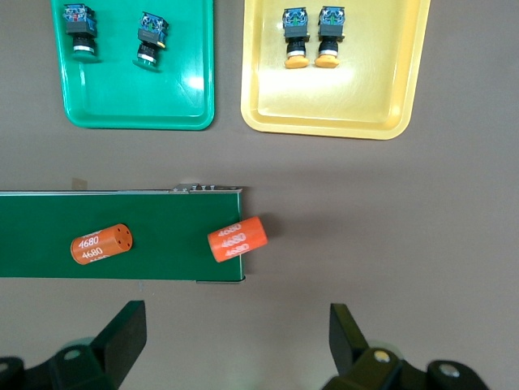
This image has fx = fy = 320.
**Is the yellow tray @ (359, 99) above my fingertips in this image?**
Yes.

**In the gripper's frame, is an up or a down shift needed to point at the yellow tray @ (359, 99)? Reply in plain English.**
Shift up.

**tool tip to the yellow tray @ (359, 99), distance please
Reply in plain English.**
Around 0.443 meters to the yellow tray @ (359, 99).

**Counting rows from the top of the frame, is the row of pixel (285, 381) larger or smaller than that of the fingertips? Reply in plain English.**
The row number is larger for pixel (285, 381).

